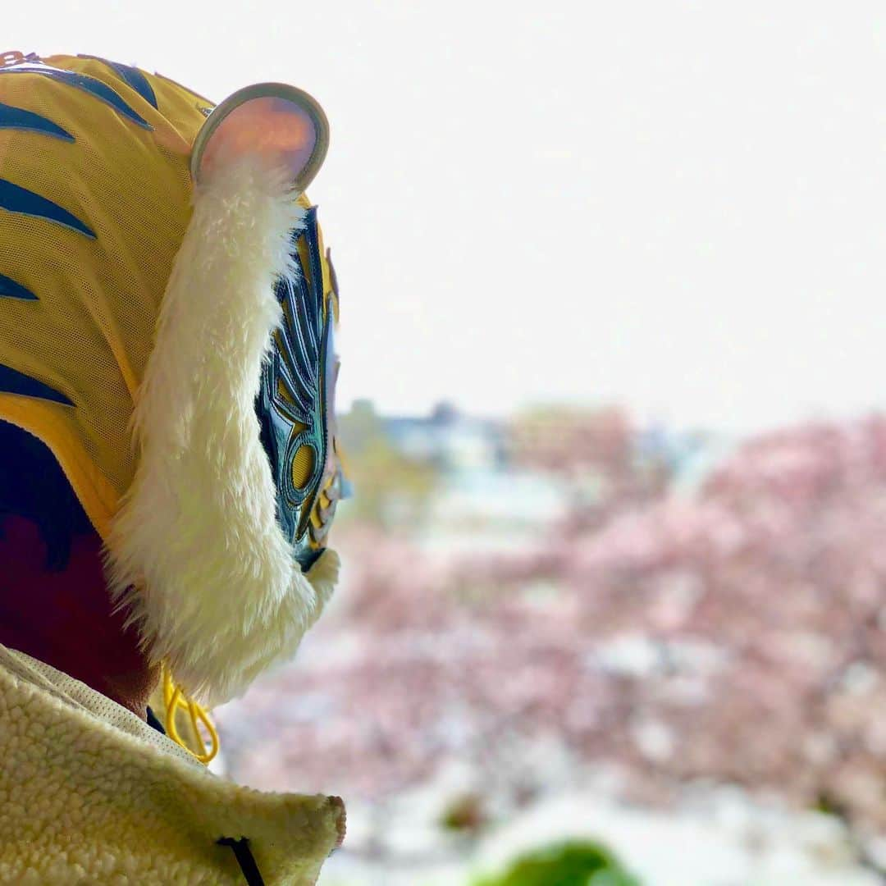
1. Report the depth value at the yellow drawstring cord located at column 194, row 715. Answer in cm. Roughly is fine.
80cm.
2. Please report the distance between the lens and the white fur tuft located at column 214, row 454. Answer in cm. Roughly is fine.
64cm.
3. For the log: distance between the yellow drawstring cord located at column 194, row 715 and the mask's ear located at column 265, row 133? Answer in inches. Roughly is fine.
12in.
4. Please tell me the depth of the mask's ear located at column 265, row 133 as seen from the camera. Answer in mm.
668mm.
